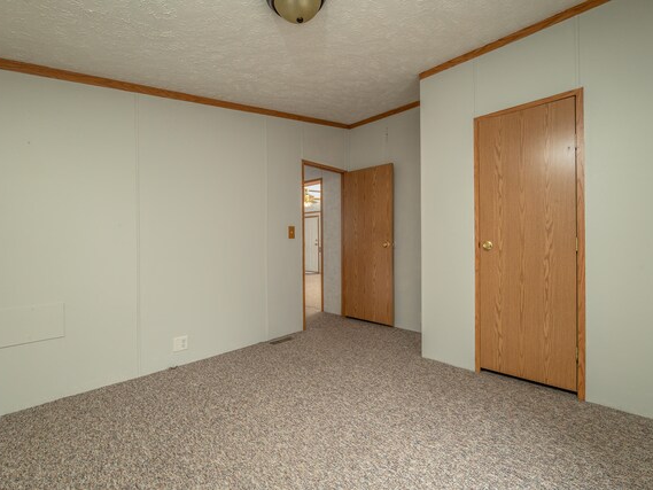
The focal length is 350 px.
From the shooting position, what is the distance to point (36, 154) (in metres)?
2.60

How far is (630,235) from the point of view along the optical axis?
2.10 m

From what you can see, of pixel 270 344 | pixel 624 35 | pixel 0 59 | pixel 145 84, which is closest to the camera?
pixel 624 35

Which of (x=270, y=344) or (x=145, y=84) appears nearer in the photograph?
(x=145, y=84)

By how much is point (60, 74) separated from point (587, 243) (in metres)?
4.03

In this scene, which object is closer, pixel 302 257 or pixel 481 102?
pixel 481 102

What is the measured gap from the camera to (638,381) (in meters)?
2.09

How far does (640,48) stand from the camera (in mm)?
2046

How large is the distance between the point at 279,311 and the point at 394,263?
154cm

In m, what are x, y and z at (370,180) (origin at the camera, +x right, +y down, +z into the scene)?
(0.57, -0.83, 4.46)

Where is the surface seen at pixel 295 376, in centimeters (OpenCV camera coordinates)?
(-26, 110, 290)

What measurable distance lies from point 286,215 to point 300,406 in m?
2.30

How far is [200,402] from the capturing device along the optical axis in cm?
250

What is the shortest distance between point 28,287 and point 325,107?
10.4 feet

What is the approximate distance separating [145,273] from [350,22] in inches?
102

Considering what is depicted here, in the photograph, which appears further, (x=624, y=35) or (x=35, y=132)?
(x=35, y=132)

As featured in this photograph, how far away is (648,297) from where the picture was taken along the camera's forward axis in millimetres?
2037

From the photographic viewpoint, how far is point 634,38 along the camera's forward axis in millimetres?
2068

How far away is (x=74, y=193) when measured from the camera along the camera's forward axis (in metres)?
2.75

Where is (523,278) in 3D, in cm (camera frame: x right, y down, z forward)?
(150, 25, 259)

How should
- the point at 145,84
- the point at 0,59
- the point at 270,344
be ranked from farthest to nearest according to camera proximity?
the point at 270,344, the point at 145,84, the point at 0,59

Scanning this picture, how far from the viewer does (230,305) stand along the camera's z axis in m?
3.63

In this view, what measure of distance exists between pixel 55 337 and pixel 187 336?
39.4 inches
